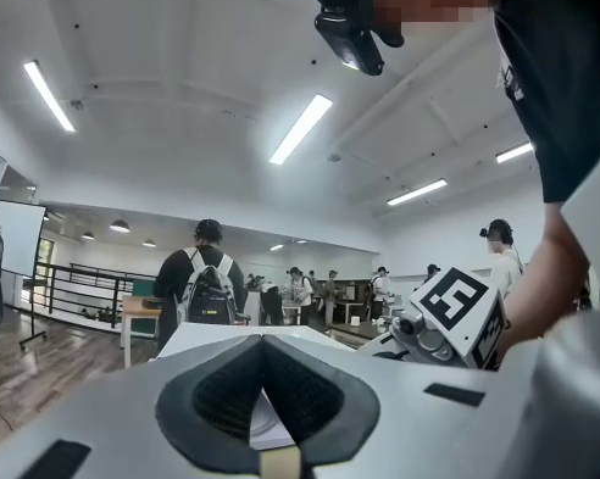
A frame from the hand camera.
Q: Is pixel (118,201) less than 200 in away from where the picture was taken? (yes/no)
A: yes
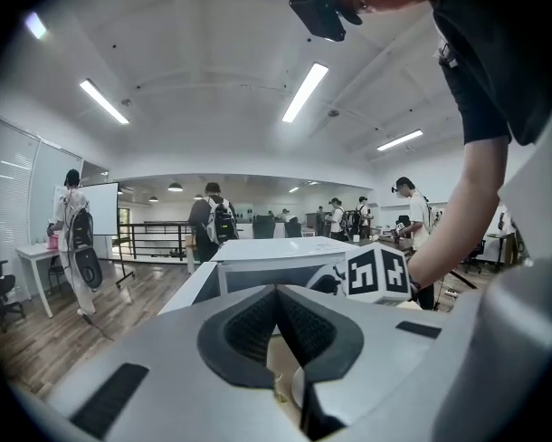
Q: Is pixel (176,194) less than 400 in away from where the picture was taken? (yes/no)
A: yes
